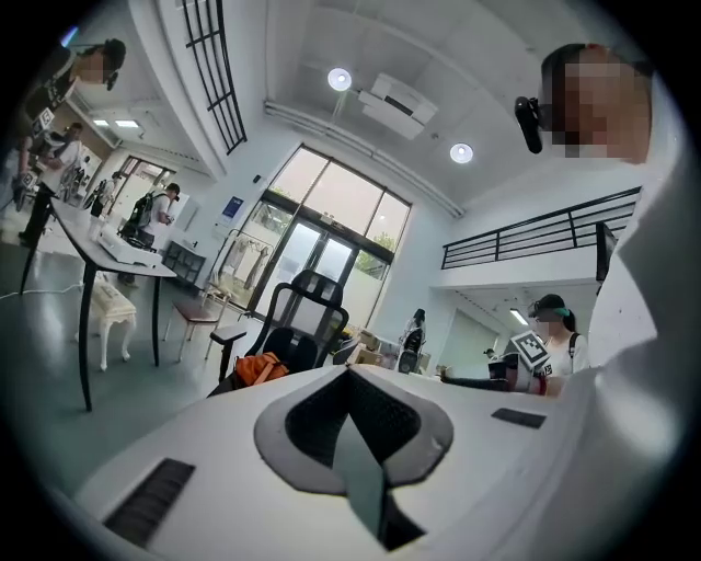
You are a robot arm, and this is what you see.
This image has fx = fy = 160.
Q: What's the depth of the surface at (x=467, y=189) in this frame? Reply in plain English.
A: The distance from the camera to the surface at (x=467, y=189) is 393 centimeters.
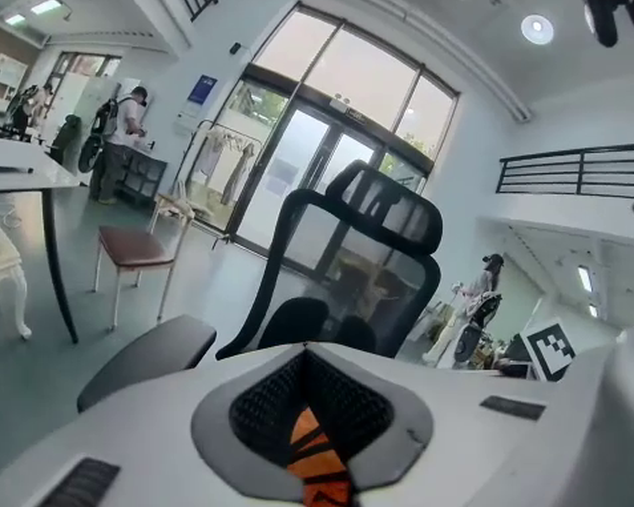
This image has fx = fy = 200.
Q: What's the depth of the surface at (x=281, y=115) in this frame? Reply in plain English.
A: The distance from the camera to the surface at (x=281, y=115) is 260 centimeters.
